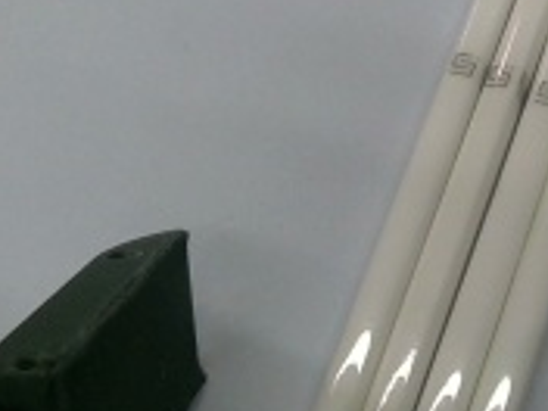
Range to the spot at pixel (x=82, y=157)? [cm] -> approx. 13 cm
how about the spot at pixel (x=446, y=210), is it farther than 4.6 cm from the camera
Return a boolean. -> true
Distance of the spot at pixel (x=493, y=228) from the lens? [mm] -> approx. 104 mm
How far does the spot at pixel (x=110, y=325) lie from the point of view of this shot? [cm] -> approx. 7 cm
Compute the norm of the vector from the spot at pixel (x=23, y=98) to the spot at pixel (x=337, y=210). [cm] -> approx. 6 cm
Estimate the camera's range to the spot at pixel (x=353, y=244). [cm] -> approx. 11 cm
